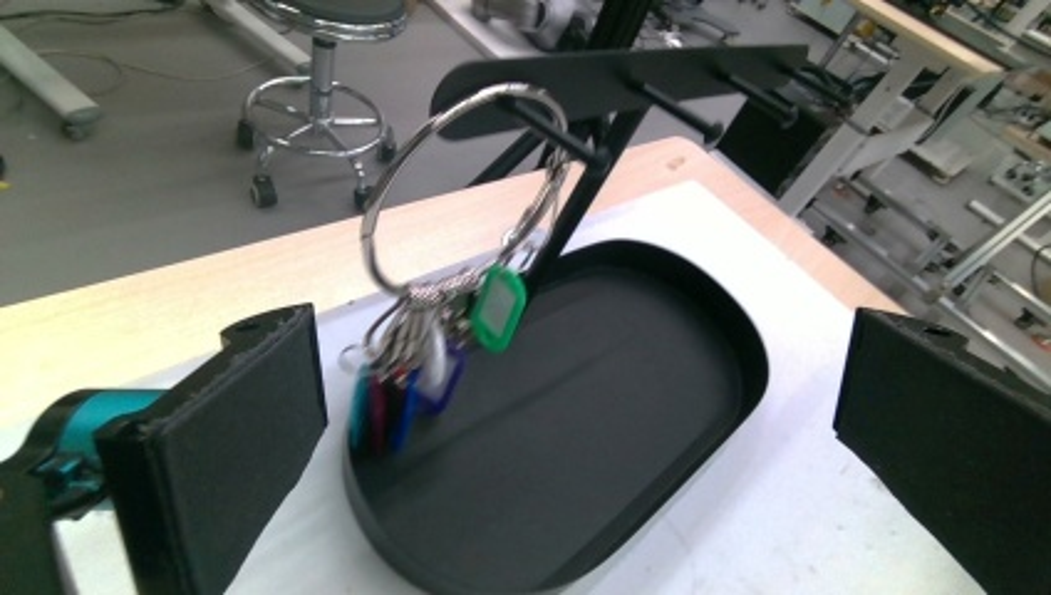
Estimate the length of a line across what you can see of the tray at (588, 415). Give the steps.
Actual span ≈ 12.3 cm
Opposite edges: (495, 357), (643, 524)
Span in pixels = sqrt((643 - 495)^2 + (524 - 357)^2) = 223 px
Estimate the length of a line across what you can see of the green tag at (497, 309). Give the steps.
Actual span ≈ 1.9 cm
Opposite edges: (477, 302), (519, 317)
Span in pixels = sqrt((519 - 477)^2 + (317 - 302)^2) = 45 px
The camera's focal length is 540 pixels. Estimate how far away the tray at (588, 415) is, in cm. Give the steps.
Distance = focal length * actual span / span in pixels = 540 * 12.3 / 223 = 29.8 cm
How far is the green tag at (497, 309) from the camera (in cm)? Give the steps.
Distance = focal length * actual span / span in pixels = 540 * 1.9 / 45 = 22.8 cm
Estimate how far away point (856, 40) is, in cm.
371.8
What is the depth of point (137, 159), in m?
1.17
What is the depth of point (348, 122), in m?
1.31
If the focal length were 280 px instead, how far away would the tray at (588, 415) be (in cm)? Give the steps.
Distance = focal length * actual span / span in pixels = 280 * 12.3 / 223 = 15.4 cm
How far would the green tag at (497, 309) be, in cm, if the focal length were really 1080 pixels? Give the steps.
Distance = focal length * actual span / span in pixels = 1080 * 1.9 / 45 = 45.6 cm
